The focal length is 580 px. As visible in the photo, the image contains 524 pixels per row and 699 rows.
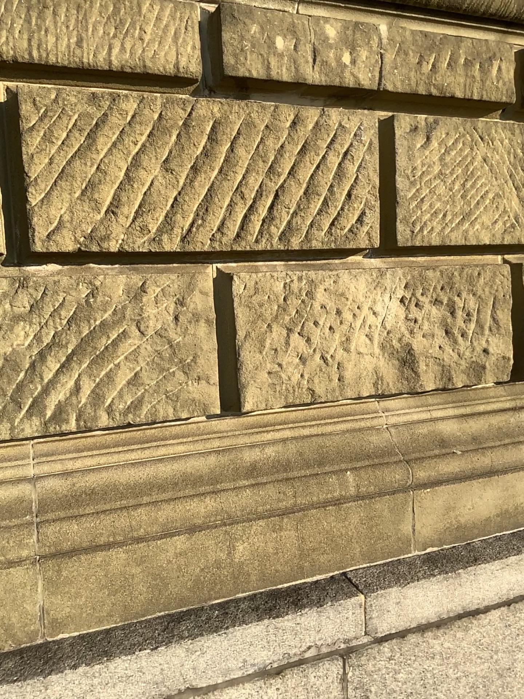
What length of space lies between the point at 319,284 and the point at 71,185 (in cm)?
81

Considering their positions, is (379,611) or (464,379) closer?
(379,611)

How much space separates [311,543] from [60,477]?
0.79 metres

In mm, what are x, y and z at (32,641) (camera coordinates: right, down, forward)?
(-603, 793, 1532)

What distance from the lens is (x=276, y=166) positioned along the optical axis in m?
1.81

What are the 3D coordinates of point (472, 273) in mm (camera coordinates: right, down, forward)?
(767, -250, 2104)

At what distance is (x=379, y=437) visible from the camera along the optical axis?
79.6 inches

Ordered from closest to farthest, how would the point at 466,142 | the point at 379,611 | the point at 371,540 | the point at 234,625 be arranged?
the point at 234,625, the point at 379,611, the point at 371,540, the point at 466,142

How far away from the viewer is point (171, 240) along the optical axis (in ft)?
5.60

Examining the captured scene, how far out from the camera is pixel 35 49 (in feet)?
5.13

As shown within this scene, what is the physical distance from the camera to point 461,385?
84.3 inches

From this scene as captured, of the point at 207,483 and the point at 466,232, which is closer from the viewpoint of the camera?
the point at 207,483

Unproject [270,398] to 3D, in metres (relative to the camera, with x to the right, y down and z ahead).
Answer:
(0.03, 0.18, 1.86)

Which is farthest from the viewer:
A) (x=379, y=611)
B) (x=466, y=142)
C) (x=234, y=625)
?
(x=466, y=142)

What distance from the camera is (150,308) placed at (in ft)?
5.57

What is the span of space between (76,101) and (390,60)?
1026 mm

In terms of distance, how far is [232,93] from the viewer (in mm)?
1770

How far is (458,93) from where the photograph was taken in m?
2.02

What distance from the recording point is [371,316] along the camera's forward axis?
198 cm

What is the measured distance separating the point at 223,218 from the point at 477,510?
134cm

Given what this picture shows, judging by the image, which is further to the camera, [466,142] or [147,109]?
[466,142]

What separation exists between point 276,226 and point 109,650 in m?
1.28

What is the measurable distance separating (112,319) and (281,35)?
1.01 metres
